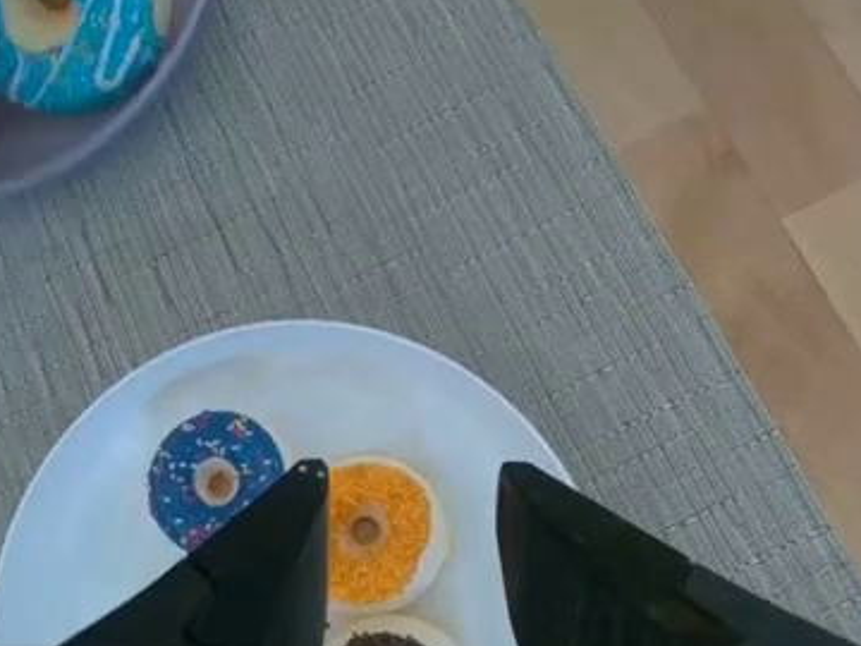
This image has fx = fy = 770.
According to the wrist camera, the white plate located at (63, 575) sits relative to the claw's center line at 97 millimetres down.
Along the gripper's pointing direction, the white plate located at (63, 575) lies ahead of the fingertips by 124 millimetres.
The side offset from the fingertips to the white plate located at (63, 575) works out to 107 millimetres to the left.
